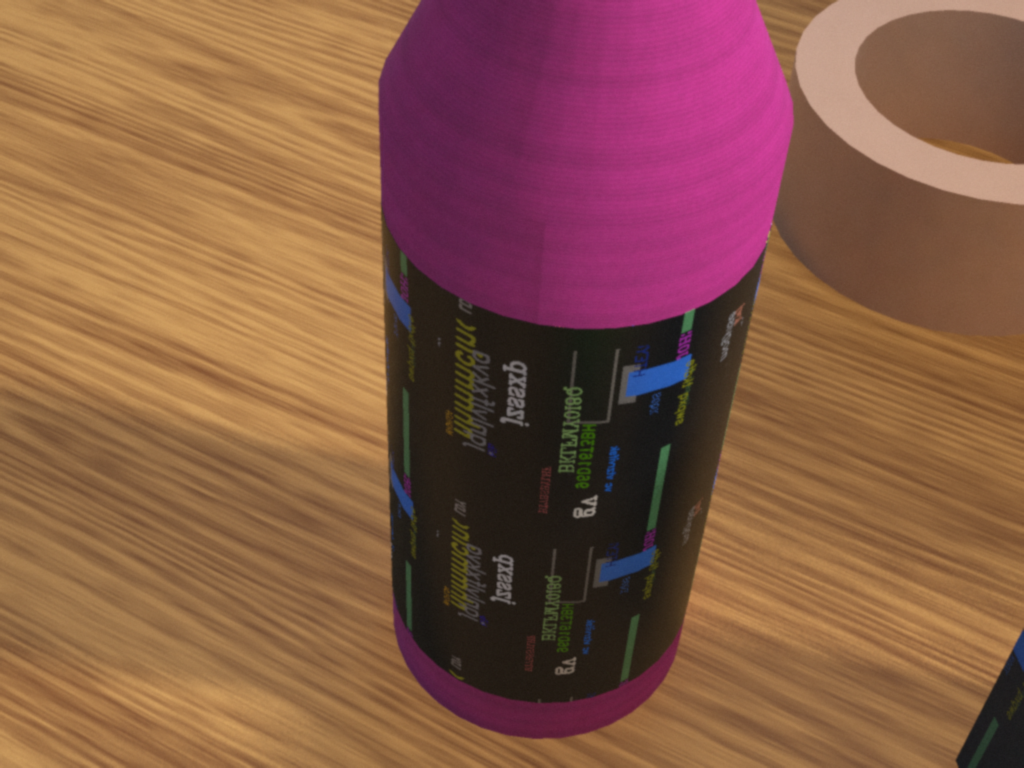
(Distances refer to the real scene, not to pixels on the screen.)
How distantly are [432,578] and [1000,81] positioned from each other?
0.891 feet

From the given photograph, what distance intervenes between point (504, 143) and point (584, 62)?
0.02 meters

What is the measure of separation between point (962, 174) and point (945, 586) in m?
0.11

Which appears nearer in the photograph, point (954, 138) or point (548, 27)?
point (548, 27)

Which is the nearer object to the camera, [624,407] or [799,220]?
[624,407]

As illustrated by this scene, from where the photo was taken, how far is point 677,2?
8.21 inches

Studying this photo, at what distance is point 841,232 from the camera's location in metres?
0.42

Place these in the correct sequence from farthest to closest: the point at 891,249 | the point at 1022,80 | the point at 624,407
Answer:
the point at 1022,80
the point at 891,249
the point at 624,407

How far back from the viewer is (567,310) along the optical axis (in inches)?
9.03

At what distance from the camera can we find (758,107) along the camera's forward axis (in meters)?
0.22

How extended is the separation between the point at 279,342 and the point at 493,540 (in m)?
0.15

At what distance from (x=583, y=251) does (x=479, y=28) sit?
3.6 cm

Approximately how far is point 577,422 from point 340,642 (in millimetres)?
116

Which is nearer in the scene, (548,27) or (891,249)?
(548,27)

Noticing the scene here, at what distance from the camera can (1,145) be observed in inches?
18.08

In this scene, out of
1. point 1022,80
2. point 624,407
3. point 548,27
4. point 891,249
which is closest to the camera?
point 548,27

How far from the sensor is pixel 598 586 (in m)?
0.28

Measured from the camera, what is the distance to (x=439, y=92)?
0.723 feet

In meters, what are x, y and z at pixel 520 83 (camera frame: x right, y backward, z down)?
(0.001, -0.212, -0.043)

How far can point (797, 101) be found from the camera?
0.42 metres

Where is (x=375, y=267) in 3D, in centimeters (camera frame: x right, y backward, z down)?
(-4.0, -42.7, -3.4)

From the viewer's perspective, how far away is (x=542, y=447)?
9.96 inches

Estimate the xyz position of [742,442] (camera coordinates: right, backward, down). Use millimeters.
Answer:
(61, -386, 15)
